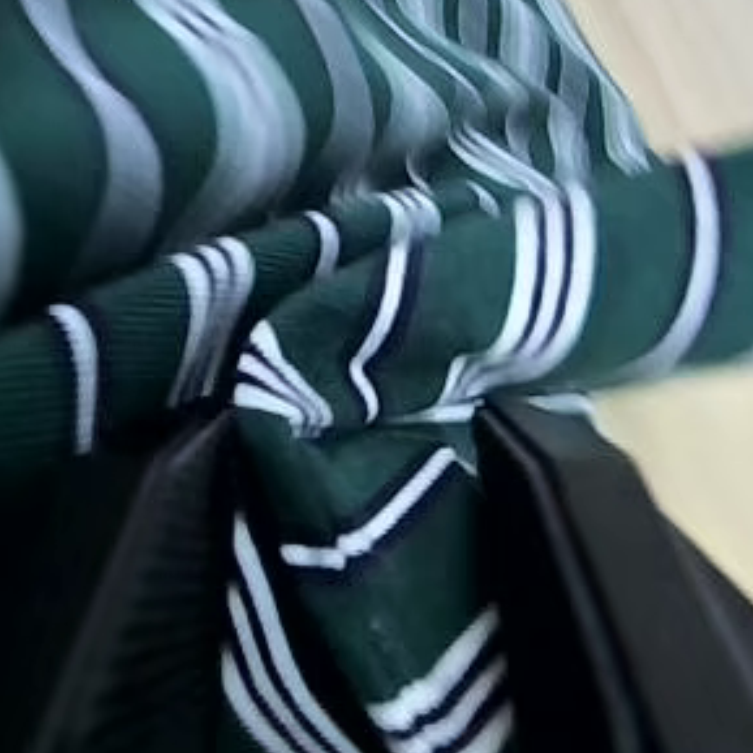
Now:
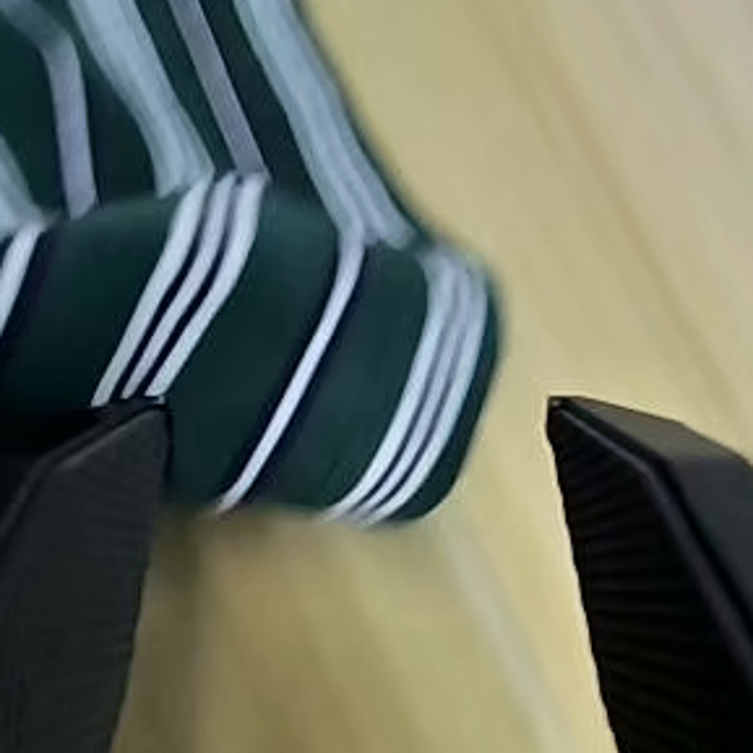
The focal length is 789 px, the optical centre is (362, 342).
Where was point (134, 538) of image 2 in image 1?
on the gripper
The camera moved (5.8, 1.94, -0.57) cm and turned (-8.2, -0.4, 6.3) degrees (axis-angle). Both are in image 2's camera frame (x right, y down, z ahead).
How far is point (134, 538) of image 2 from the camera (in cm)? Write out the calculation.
Match in image 1: it moves with the camera, so can't triangulate
Depth ≈ 8.5 cm
